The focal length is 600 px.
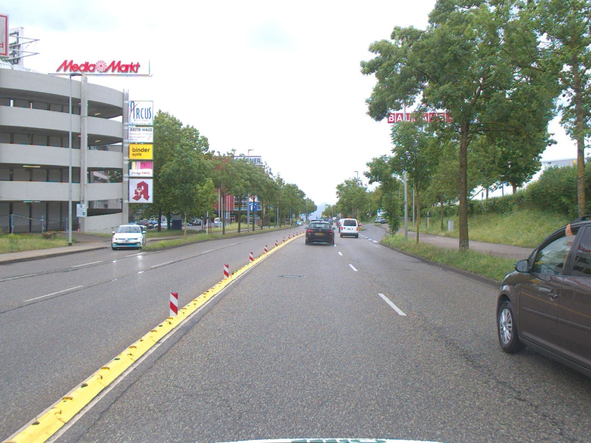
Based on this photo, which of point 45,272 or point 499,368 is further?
point 45,272

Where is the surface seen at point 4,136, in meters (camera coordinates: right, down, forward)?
(-25.32, -7.10, 52.32)

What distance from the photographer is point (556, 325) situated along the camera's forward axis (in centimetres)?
587

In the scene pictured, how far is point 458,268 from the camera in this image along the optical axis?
19293 millimetres

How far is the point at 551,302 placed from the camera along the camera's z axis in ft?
20.2

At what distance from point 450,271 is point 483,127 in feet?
20.5

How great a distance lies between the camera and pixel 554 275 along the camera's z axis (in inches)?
237

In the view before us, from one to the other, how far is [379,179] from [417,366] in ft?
120

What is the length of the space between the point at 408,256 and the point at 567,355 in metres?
22.2

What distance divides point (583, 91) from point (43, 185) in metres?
46.3

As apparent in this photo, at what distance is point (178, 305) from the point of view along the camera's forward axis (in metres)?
9.03

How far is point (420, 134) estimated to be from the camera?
101 ft

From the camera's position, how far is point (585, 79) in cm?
1389

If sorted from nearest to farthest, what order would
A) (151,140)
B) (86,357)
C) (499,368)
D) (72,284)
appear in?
(499,368)
(86,357)
(72,284)
(151,140)

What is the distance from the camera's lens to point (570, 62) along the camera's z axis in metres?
11.9

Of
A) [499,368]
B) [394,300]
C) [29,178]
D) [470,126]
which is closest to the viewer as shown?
[499,368]

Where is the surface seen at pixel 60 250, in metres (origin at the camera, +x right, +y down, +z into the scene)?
(-12.80, 1.51, 32.76)

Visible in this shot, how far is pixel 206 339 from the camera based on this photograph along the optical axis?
770 cm

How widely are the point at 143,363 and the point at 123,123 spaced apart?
64.4 meters

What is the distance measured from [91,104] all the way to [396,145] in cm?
3540

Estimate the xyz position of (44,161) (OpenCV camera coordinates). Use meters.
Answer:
(-21.02, -4.79, 50.33)

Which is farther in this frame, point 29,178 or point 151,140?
point 151,140
